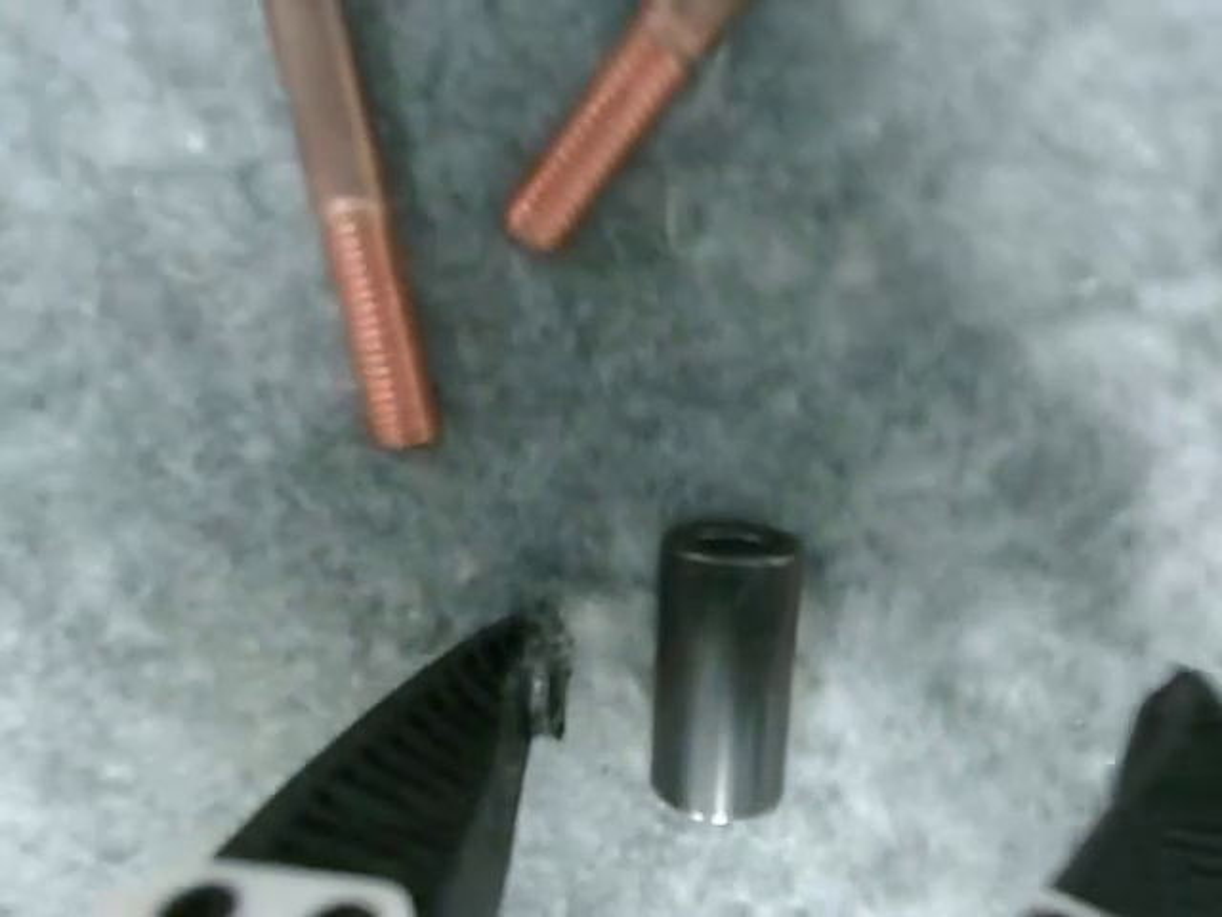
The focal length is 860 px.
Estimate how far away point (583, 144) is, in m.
0.100
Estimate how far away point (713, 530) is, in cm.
11.2
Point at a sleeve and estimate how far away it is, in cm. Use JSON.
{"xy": [724, 669], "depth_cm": 10.7}
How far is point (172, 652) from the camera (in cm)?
11.6
